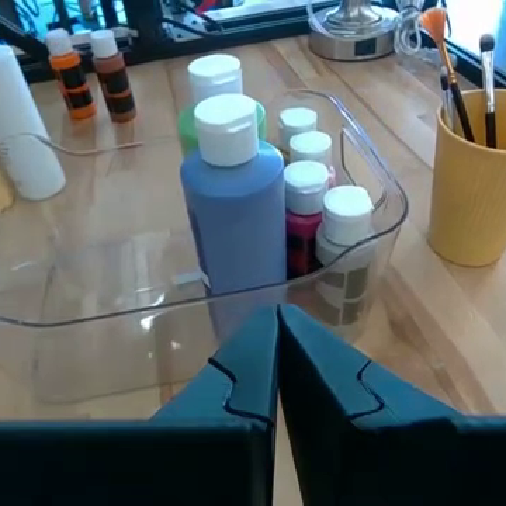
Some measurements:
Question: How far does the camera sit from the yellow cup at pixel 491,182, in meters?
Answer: 0.277 meters, roughly.

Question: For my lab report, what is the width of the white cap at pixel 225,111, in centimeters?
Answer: Somewhere near 2.5 centimeters.

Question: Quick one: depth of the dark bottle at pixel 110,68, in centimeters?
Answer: That's 51.8 centimeters.

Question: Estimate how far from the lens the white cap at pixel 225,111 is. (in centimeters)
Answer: Depth: 19.4 centimeters.

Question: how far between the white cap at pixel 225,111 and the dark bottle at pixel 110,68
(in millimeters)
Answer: Estimated: 383 millimeters.

